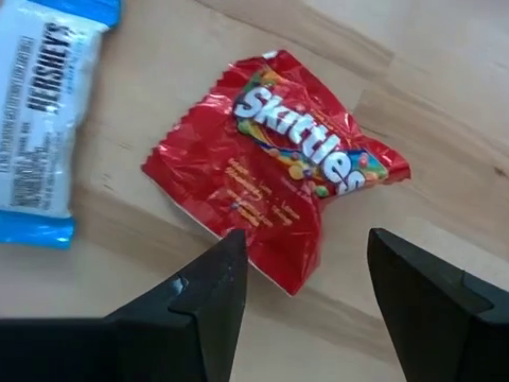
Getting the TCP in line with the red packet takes 0.010 meters left and 0.015 meters up.
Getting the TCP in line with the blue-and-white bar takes 0.092 meters left and 0.040 meters up.
